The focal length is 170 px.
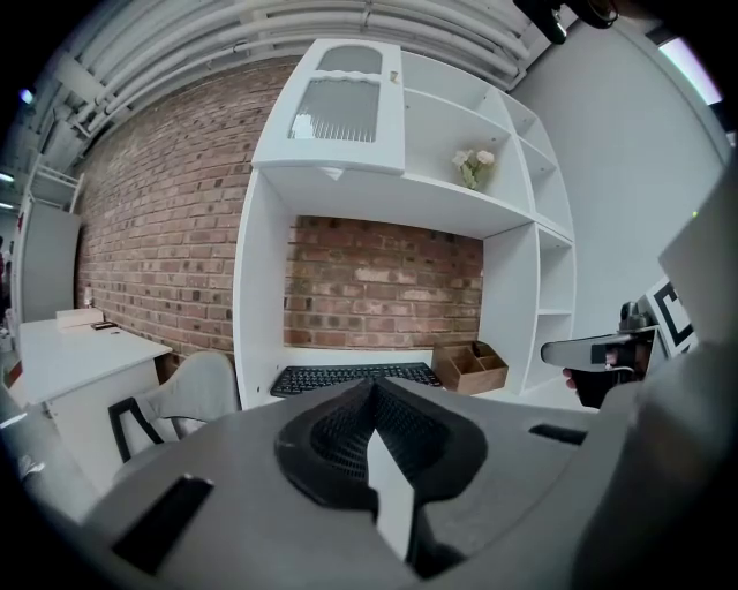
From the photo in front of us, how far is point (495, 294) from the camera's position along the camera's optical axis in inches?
20.93

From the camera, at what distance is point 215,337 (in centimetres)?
54.0

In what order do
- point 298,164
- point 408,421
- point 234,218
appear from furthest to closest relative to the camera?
point 234,218 > point 298,164 > point 408,421

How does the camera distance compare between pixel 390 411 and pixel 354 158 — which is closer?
pixel 390 411

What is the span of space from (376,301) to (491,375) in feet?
1.453

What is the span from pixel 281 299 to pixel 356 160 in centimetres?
41.9

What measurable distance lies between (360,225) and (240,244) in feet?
1.387

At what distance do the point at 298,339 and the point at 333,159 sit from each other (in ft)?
1.820

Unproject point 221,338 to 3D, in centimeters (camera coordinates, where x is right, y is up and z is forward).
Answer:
(-57.7, -17.4, 54.5)

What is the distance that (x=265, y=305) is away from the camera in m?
0.386

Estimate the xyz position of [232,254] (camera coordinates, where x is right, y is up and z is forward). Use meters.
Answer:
(-0.517, 0.147, 0.543)

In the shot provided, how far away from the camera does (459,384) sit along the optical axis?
0.409 metres

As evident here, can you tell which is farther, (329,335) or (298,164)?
(329,335)

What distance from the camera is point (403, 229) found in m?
0.631

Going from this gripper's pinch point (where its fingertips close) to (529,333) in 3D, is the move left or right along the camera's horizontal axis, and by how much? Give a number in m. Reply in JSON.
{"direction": "right", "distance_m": 0.436}

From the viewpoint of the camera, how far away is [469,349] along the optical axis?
511 mm

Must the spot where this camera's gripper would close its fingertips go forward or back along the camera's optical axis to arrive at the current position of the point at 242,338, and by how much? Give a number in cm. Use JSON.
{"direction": "forward", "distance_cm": 17.5}

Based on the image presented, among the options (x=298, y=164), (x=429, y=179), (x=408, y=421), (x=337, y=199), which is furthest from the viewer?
(x=337, y=199)

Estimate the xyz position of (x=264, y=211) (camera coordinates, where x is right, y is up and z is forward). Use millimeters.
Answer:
(-232, 179, 326)

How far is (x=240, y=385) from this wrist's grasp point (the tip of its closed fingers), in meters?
0.342

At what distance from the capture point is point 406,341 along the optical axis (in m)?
0.645

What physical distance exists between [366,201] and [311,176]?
153mm

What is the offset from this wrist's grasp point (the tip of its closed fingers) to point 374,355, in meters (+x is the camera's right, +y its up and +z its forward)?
(0.002, -0.149, 0.438)

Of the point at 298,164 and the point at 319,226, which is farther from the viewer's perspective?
the point at 319,226

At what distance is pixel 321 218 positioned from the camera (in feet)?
1.925

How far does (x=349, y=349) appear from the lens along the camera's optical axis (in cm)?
55.8

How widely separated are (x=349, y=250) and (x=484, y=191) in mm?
555
